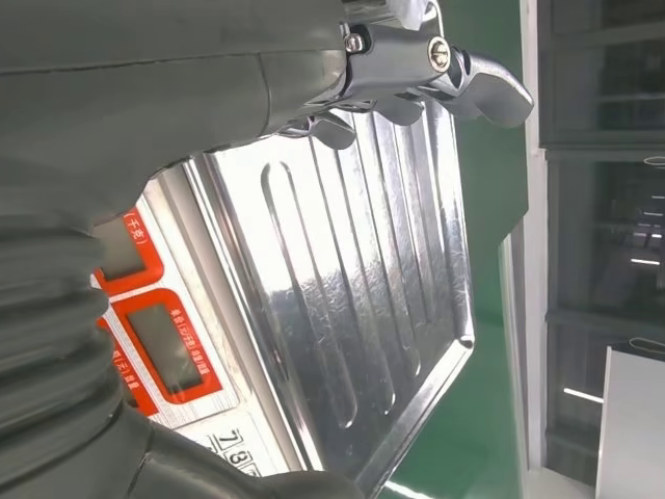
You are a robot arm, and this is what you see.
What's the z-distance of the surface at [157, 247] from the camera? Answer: Estimated at 18.9 cm.
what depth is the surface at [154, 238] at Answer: That's 18.8 cm.
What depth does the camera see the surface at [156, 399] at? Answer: Close to 21.5 cm.
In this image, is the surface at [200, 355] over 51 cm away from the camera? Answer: No.
